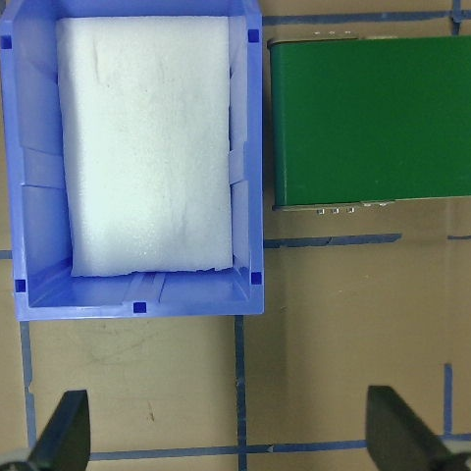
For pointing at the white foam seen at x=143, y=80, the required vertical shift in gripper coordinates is up.
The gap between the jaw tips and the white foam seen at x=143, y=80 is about 14.6 inches.
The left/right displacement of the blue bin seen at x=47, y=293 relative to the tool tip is 5.5 inches left.
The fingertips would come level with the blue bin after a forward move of 9.5 inches.
